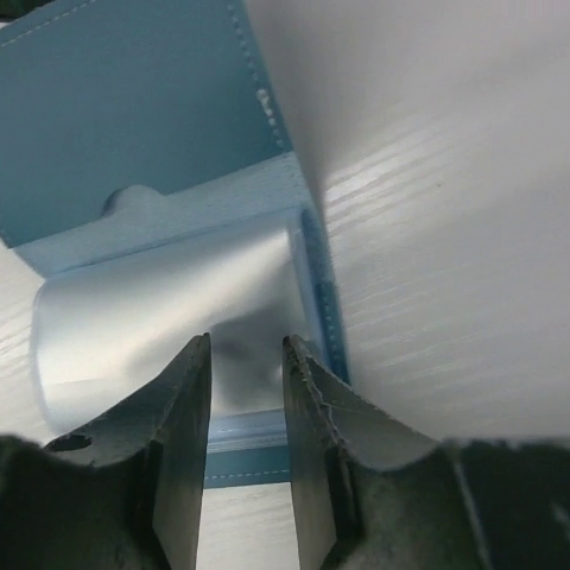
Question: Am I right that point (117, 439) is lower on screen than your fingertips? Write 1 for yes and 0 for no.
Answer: 1.

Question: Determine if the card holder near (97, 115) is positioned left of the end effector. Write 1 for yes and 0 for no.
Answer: 1

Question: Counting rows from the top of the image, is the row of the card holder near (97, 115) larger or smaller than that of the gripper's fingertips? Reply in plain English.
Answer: The row number is smaller for the card holder near (97, 115).

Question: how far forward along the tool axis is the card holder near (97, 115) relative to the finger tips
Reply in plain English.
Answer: The approach depth from the fingertips to the card holder near (97, 115) is about 1.9 inches.

